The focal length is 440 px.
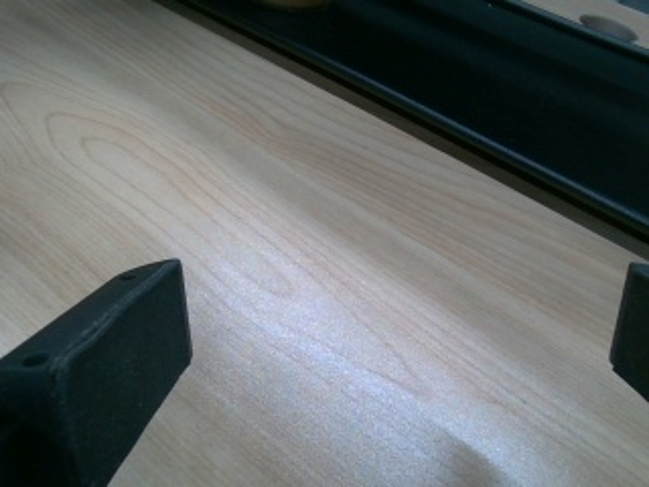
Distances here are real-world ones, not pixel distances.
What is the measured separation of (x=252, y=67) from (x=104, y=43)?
0.101 meters

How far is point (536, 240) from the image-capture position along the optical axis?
22.4cm

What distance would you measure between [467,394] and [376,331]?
44mm

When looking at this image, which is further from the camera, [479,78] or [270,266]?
[479,78]

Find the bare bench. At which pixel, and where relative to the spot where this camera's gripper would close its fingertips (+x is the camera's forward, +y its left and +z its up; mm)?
(337, 264), offset (94, 12, -3)

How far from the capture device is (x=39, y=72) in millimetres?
285

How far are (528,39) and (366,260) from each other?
0.905 ft

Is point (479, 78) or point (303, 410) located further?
point (479, 78)

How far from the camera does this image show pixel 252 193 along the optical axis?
0.231 metres

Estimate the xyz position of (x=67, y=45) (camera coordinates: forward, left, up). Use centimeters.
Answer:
(30.6, 17.0, 13.1)

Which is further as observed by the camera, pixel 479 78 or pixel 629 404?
pixel 479 78

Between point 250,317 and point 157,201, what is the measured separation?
0.266ft

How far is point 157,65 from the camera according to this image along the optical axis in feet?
0.986

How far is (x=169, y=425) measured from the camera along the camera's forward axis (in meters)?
0.155

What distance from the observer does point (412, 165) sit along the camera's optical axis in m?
0.255

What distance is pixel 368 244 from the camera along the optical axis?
0.703ft

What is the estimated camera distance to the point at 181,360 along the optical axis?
0.302ft

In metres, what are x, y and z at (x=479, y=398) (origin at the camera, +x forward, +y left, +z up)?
(0.168, -0.061, -0.061)
